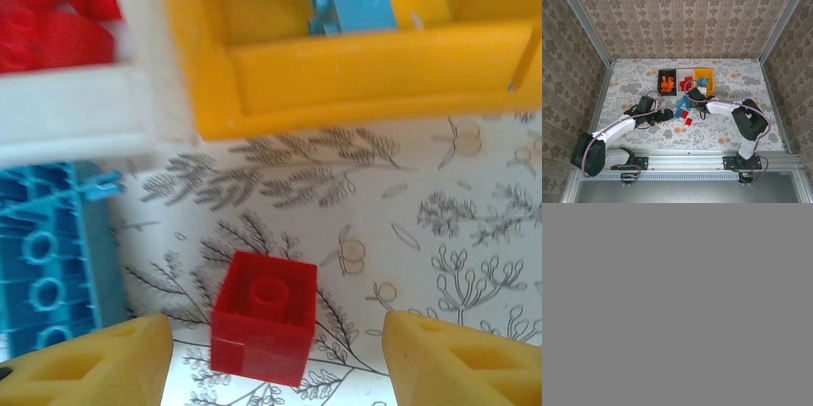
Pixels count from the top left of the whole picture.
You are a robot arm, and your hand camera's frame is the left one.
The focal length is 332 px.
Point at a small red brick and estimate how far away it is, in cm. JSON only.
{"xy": [264, 317], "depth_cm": 10.6}
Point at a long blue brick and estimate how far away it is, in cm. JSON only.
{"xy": [46, 271], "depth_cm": 11.3}
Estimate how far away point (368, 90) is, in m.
0.103
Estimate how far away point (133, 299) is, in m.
0.129
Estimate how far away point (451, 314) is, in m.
0.125
